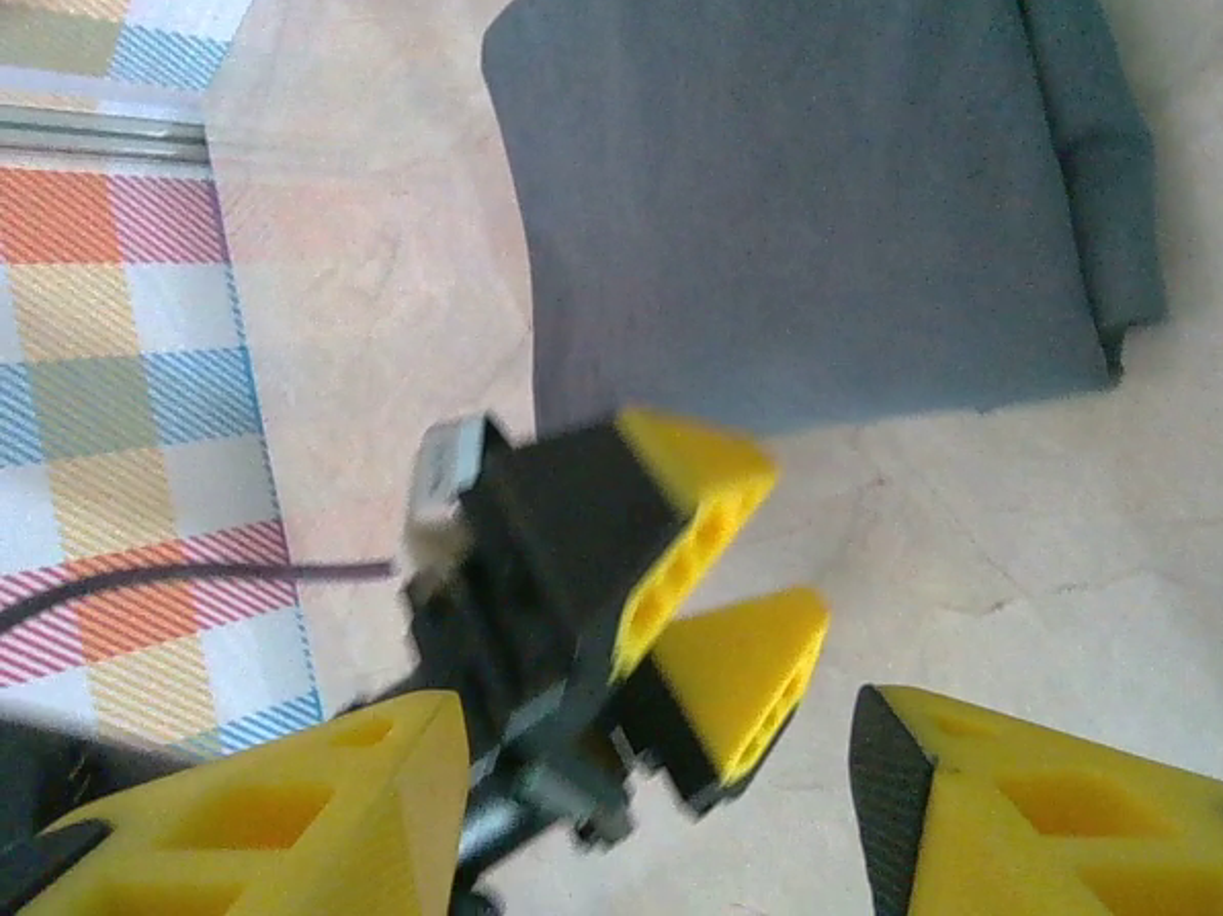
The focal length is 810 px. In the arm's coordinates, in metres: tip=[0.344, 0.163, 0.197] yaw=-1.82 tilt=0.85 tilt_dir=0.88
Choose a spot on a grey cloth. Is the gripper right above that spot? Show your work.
Grey cloth: at (830, 169)
Going straight down, the gripper lands at: (1138, 484)
Offset right in the picture: about -0.081 m
Offset up in the picture: about 0.092 m
Picture right, in the arm's axes = (cos(yaw), sin(yaw)) = (cos(-1.82), sin(-1.82)) = (-0.247, -0.969)
Picture up, in the arm's axes = (-sin(yaw), cos(yaw)) = (0.969, -0.247)
Move = offset right * picture right + offset up * picture up = -0.081 * (-0.247, -0.969) + 0.092 * (0.969, -0.247) = (0.109, 0.056) m
Goal = tip + move = (0.344, 0.163) + (0.109, 0.056) = (0.453, 0.219) m
Distance to move = sqrt(0.109^2 + 0.056^2) = 0.123 m
Lined up (within 0.02 m)? 0.123 >= 0.02, so no
